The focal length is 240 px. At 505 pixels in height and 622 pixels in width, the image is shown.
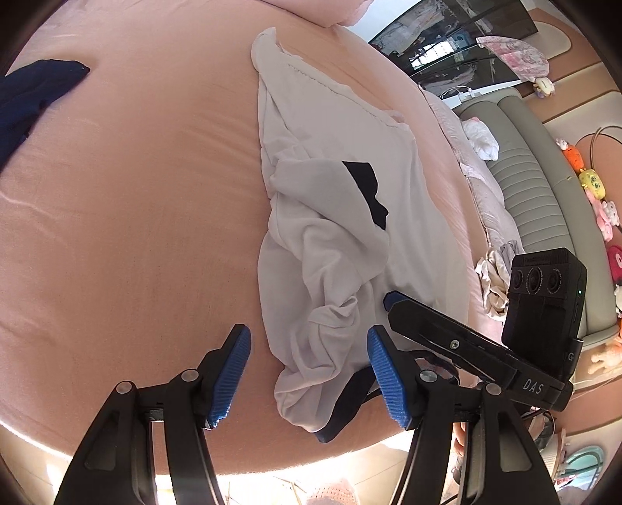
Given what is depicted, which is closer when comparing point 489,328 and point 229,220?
point 229,220

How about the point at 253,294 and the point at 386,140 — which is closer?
the point at 253,294

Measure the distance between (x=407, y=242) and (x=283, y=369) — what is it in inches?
7.35

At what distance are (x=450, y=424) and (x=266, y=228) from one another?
155 millimetres

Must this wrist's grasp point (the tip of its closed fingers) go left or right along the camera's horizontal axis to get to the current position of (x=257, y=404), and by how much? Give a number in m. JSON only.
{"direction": "left", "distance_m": 0.030}

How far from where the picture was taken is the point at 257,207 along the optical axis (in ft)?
0.548

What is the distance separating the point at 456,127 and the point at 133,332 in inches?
52.37

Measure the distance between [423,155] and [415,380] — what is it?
53.0 cm

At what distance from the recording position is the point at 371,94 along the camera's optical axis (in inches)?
16.14

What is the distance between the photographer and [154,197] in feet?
0.410

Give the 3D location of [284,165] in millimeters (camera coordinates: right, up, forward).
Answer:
(-15, 65, 145)

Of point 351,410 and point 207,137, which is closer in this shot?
point 351,410

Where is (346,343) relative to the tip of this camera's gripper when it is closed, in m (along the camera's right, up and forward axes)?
(0.023, -0.010, 0.001)

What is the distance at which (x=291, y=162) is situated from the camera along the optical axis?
0.143m

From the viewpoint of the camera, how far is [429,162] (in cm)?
46.4

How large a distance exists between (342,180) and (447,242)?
21.5 centimetres

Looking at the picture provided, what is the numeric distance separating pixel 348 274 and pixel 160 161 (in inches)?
5.81

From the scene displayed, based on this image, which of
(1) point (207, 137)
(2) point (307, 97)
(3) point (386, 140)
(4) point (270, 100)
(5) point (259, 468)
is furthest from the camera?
(3) point (386, 140)

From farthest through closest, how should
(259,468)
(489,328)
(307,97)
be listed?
(489,328) → (307,97) → (259,468)

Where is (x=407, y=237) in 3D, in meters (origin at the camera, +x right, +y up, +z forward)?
(0.111, 0.031, 0.249)

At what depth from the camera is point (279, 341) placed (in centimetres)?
13.8

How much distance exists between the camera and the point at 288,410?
12.3 cm

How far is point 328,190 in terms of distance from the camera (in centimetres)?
13.9

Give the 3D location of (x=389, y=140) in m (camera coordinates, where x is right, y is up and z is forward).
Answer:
(0.139, 0.214, 0.351)

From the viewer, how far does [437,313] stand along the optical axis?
0.115 metres

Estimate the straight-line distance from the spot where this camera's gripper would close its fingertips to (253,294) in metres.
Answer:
0.041

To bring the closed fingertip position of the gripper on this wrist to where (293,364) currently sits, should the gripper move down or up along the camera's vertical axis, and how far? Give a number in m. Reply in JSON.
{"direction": "down", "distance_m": 0.024}
